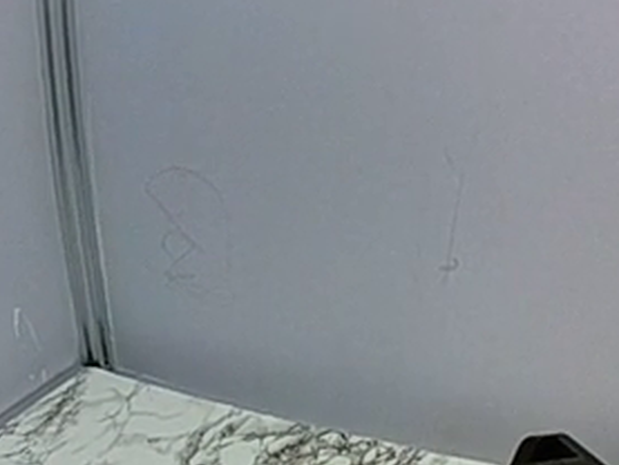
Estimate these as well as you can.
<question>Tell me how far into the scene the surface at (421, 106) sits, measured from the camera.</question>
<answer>about 67.5cm</answer>
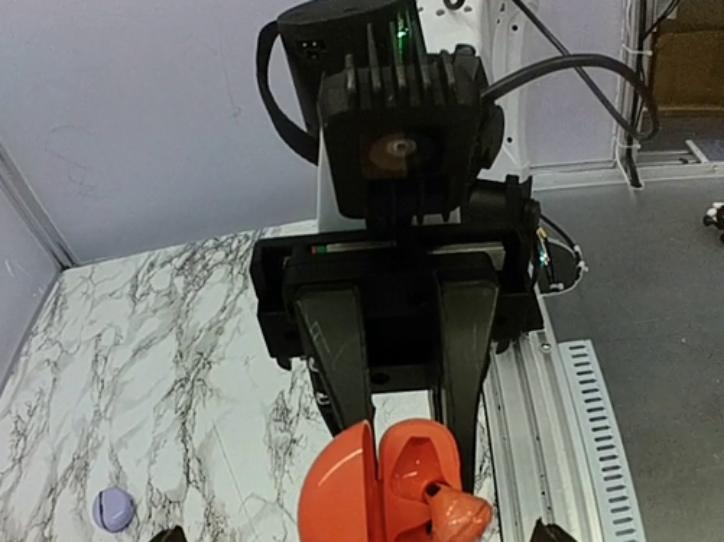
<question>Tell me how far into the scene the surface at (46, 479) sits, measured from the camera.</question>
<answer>about 48.2cm</answer>
